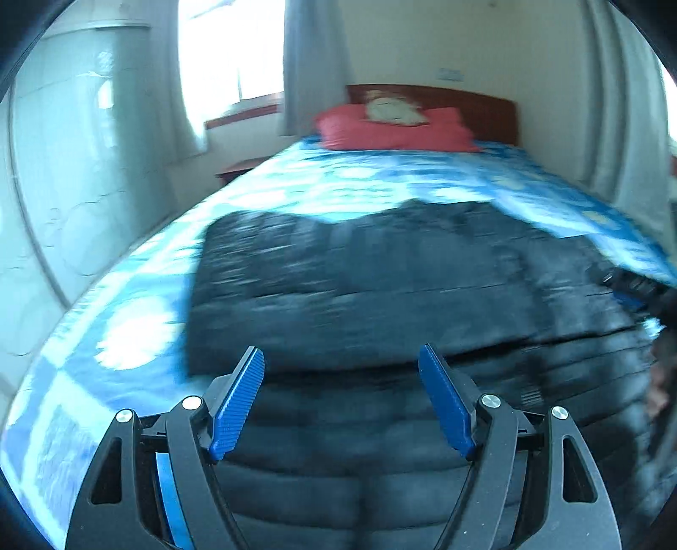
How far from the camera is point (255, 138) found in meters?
1.599

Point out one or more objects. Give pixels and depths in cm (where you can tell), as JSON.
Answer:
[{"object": "white wardrobe", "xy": [85, 148]}, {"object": "small wooden table", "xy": [237, 169], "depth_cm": 146.1}, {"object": "blue patterned bed cover", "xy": [339, 178], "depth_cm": 70.1}, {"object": "red pillow", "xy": [394, 127], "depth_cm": 111.9}, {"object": "large black quilted jacket", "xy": [381, 279], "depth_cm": 23.1}, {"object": "dark wooden headboard", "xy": [478, 106], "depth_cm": 120.7}]

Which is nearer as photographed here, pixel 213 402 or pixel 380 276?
pixel 213 402

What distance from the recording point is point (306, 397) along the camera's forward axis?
0.173 metres

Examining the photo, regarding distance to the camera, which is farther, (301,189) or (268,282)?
(301,189)

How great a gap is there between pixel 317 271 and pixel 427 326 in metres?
0.113

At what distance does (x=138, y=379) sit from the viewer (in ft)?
0.629

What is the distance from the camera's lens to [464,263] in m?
0.248

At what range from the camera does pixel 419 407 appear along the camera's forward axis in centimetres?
16.0

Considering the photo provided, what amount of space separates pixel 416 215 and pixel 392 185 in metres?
0.259

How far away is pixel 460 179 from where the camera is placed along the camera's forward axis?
0.659 metres

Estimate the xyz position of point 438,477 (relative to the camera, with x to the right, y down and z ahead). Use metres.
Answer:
(0.059, 0.120, 0.118)

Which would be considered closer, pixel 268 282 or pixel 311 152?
pixel 268 282

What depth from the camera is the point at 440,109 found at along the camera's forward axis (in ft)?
3.959

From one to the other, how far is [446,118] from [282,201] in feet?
3.937

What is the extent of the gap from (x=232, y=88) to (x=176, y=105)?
0.474m

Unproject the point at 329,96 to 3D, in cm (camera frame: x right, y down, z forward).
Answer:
(-8.1, -117.3, 131.3)

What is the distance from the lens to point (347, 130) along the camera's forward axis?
114.9 cm
